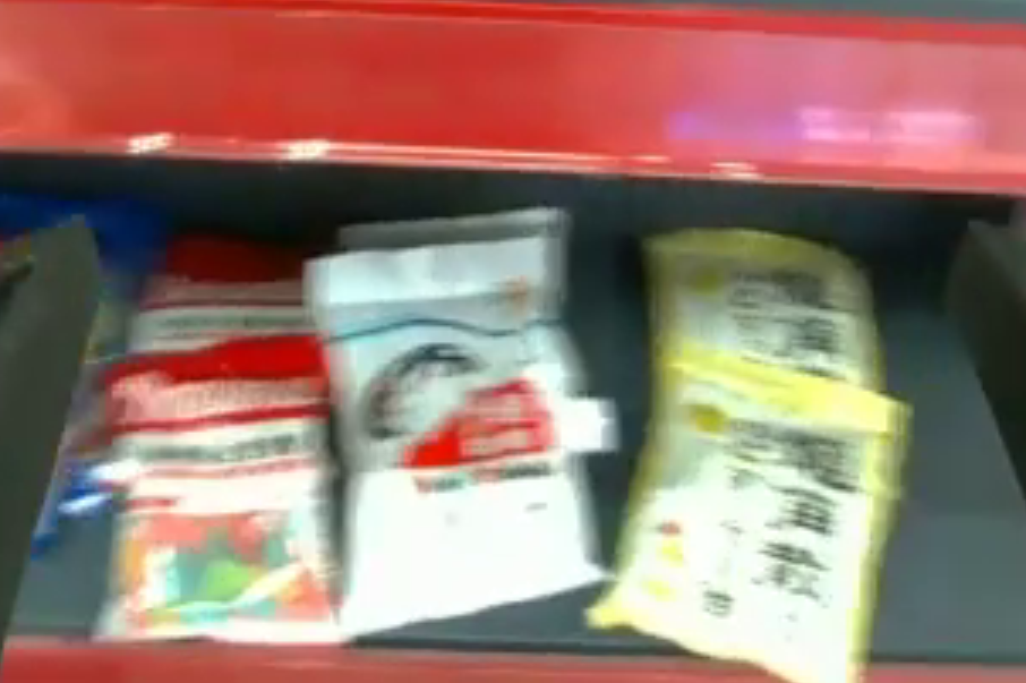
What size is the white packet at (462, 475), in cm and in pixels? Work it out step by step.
True size ≈ 21.0 cm
Opposite edges: (441, 244), (475, 610)
Size in the image = √((475 - 441)² + (610 - 244)²) = 368 px
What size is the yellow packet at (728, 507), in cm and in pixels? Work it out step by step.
True size ≈ 13.5 cm
Opposite edges: (635, 478), (878, 555)
Size in the image = √((878 - 635)² + (555 - 478)²) = 255 px
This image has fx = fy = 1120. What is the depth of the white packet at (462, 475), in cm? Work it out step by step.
Distance from the camera = focal length · true size / size in the image = 1120 · 21.0 / 368 = 63.9 cm
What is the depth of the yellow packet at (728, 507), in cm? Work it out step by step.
Distance from the camera = focal length · true size / size in the image = 1120 · 13.5 / 255 = 59.3 cm
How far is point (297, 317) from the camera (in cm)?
67.6
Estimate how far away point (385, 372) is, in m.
0.635
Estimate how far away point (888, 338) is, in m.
0.723
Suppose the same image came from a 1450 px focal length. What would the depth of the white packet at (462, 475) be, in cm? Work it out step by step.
Distance from the camera = focal length · true size / size in the image = 1450 · 21.0 / 368 = 82.7 cm
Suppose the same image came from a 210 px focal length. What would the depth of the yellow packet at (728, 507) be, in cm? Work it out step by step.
Distance from the camera = focal length · true size / size in the image = 210 · 13.5 / 255 = 11.1 cm
